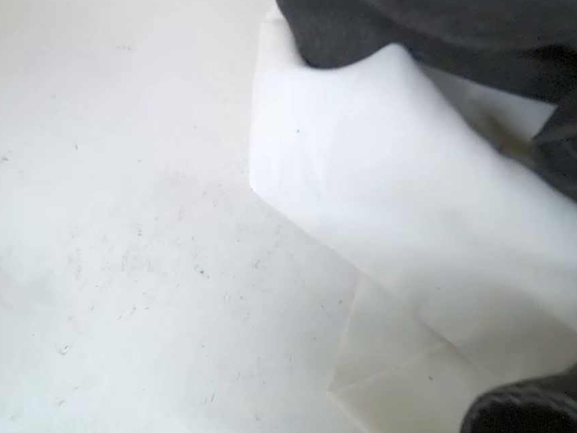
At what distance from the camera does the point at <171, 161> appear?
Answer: 22.9 cm
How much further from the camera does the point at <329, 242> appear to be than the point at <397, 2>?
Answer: 9.6 cm
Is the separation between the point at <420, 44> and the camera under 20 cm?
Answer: Yes
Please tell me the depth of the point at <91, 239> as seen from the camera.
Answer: 21.9 cm
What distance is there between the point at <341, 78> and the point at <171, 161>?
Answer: 10.7 cm
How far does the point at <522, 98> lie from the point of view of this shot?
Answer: 14.2 cm
